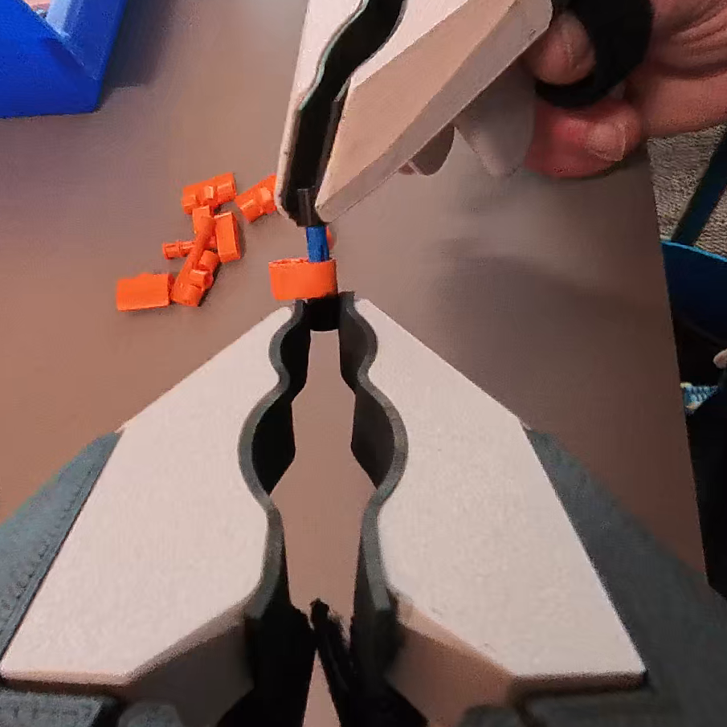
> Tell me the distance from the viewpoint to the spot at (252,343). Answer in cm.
Approximately 11.5 centimetres
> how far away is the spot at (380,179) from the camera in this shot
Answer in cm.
Approximately 13.6 centimetres
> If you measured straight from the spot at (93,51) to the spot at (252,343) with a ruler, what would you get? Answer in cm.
Approximately 25.1 centimetres
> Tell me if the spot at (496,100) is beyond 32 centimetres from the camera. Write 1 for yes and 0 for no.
0
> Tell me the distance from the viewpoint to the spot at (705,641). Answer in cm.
Approximately 6.8 centimetres
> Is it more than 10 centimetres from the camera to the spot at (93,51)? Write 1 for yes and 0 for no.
1
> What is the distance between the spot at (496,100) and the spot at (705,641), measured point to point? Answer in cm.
Approximately 13.0 centimetres
